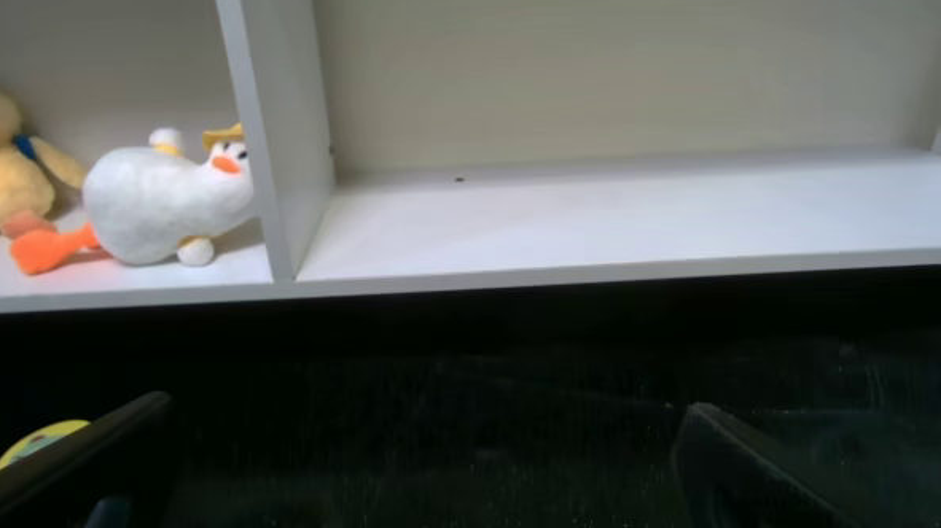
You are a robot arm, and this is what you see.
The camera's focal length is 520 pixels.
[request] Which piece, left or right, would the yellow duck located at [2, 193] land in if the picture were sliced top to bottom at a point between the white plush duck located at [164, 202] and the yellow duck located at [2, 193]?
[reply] Left
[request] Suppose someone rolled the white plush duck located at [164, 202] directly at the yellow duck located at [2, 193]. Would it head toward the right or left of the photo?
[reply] Left
